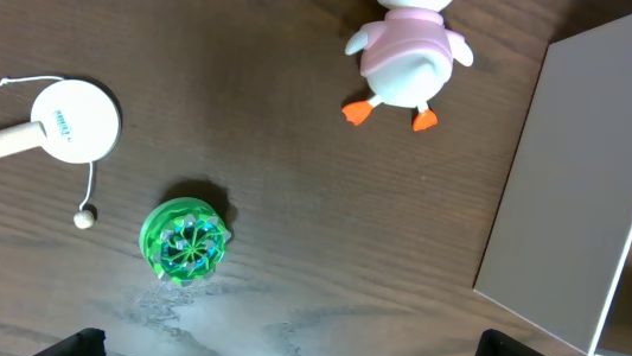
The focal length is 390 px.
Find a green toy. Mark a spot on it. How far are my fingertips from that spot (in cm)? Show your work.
Where the fingertips would meet: pixel (282, 350), depth: about 9.5 cm
Green toy: pixel (185, 235), depth: about 22.8 cm
Forward = object depth - fingertip depth = 22.8 - 9.5 = 13.3 cm
Right of the fingertips: about -5.9 cm
Down from the fingertips: about -2.1 cm
Straight-line distance = sqrt(forward^2 + right^2 + down^2) = sqrt(13.3^2 + (-5.9)^2 + (-2.1)^2) = 14.7 cm
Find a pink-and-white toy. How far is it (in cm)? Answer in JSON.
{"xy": [409, 46], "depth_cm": 21.5}
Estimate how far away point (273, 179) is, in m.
0.264
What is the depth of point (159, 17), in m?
0.240
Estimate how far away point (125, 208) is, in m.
0.255
